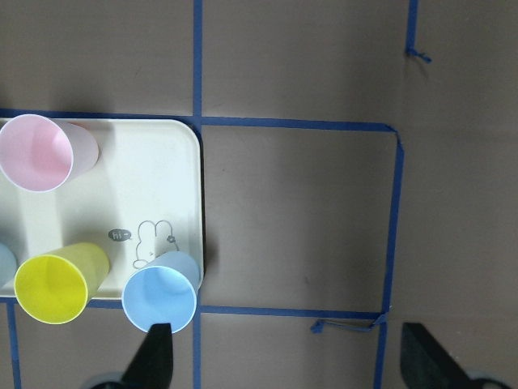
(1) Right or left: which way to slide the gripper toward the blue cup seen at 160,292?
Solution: left
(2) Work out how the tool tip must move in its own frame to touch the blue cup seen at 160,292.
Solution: left 136 mm, down 91 mm, forward 283 mm
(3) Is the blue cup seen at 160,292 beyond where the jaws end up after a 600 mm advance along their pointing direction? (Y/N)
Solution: N
